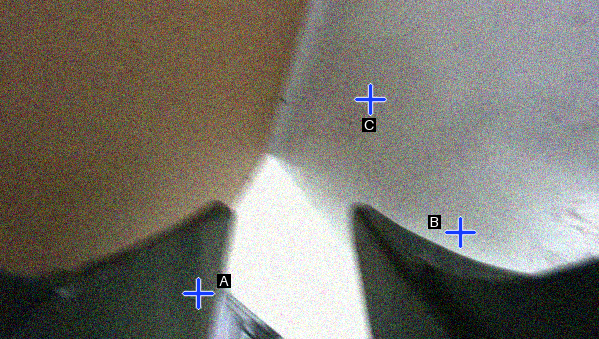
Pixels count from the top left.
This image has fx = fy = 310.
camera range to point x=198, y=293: 100 millimeters
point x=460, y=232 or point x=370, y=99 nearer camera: Point x=460, y=232
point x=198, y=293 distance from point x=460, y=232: 198 millimeters
